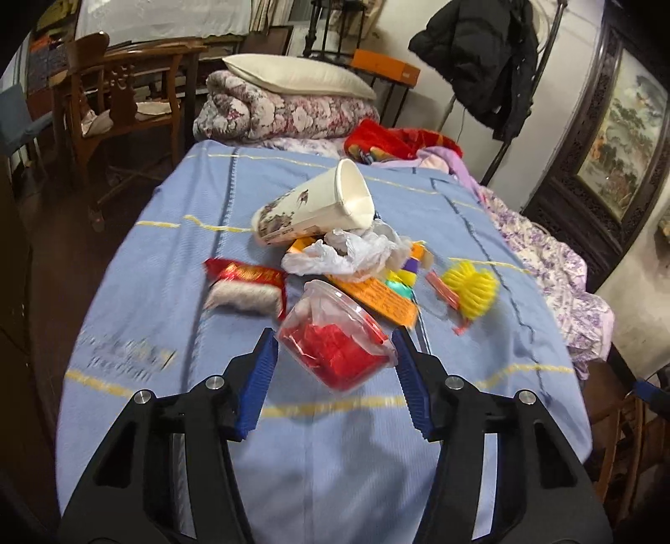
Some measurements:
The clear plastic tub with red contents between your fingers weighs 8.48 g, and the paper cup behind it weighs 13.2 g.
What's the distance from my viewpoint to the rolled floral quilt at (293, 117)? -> 0.811 m
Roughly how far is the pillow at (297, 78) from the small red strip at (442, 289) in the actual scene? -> 0.971 m
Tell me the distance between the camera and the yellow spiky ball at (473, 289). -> 0.191 m
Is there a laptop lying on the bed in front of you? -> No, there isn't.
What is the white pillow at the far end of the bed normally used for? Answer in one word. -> Sleeping
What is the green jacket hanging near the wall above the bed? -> The hanging jacket is black, not green.
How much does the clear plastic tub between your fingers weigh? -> 8.48 g
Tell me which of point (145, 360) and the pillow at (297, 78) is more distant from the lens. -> The pillow at (297, 78)
